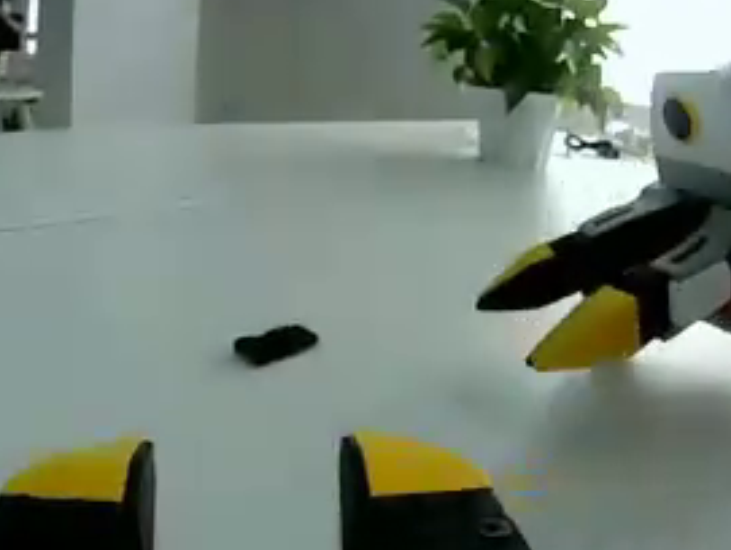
### Along the viewing direction, how far away is the spot at pixel (414, 1)? No need to be exact. Tell me briefly.
Roughly 2505mm.

### How much distance lies between the spot at pixel (93, 502) and the spot at pixel (365, 114), point to point? No need to be exact. Tell me briefly.
2881mm

### Report the depth value at the spot at pixel (702, 114). No need to be exact. Answer in a sentence.
I'd say 235mm.

### Distance between the spot at pixel (551, 190) and the spot at pixel (702, 114) please
No need to be exact. Tell me briefly.
Somewhere around 558mm.

### Work out how far the spot at pixel (551, 190) is from the camera's viewpoint. No need to be exact. Answer in a sentence.
The depth is 783mm.

